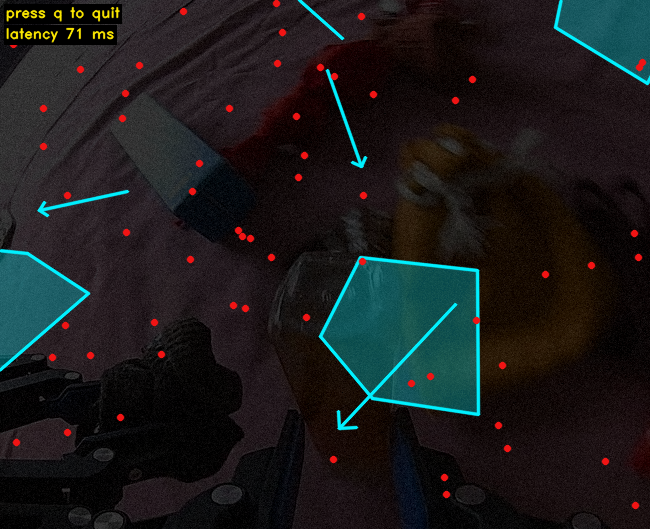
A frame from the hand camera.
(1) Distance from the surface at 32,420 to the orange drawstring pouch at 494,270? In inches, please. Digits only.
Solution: 8.7
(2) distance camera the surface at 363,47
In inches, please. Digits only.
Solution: 9.1
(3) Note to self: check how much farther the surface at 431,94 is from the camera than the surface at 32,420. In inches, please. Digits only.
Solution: 4.8
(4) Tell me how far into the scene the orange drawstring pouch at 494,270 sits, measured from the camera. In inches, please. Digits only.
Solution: 6.7
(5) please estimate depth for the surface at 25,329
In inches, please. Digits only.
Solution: 13.1
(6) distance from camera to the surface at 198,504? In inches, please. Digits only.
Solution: 2.7
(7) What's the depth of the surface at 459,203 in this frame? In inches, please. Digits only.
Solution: 6.8
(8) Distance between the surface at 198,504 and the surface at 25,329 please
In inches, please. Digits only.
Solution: 15.8
